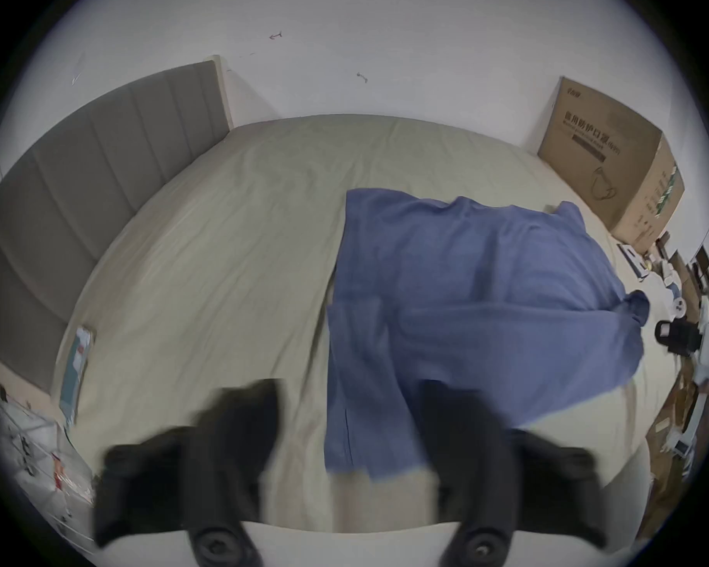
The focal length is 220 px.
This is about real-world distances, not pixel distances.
Operator: Find the distance between the point at 378,364 and the point at 344,205.
Robot: 23.6cm
Operator: Tell me the distance from the viewpoint to the point at 520,350.
Robot: 18.7cm
Operator: How much distance separates the camera from the point at 344,205?
Robot: 32.1cm
Operator: If I'm looking through this camera, how far away is the point at 378,364?
Robot: 18.4cm
Operator: The point at 517,274 — depth?
Robot: 24.3cm
Operator: I'm trying to figure out how much farther back the point at 327,135 is than the point at 449,260. Any idea?
Robot: 27.3cm
